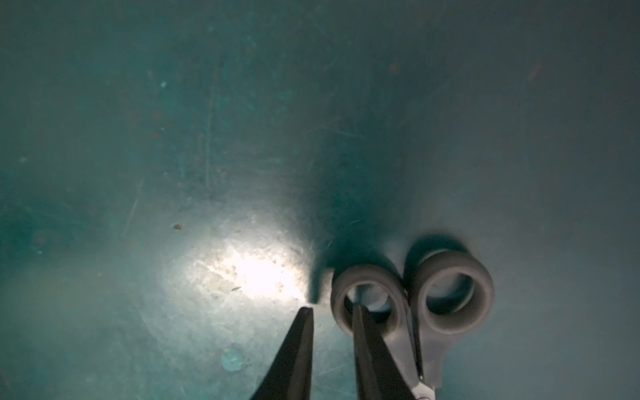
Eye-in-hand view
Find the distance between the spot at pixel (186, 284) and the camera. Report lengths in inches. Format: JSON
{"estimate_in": 4.1}
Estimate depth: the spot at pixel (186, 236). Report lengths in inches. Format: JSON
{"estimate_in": 3.8}
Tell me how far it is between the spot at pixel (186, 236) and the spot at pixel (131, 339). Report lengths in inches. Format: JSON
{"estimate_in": 2.7}
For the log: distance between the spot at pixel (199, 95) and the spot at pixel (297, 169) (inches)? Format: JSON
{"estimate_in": 1.7}
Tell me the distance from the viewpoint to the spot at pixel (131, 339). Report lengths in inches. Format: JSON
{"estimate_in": 4.6}
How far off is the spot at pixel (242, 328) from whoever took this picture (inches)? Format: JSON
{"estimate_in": 4.3}
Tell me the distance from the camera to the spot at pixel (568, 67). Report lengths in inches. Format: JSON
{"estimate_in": 2.8}
